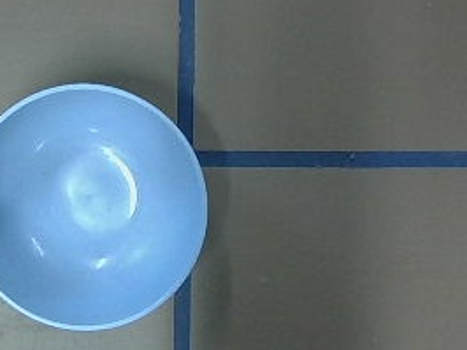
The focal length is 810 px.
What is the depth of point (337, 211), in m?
0.50
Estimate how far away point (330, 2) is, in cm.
49.5
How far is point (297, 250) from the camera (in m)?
0.50
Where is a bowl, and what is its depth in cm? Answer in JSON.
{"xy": [85, 196], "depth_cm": 50.3}
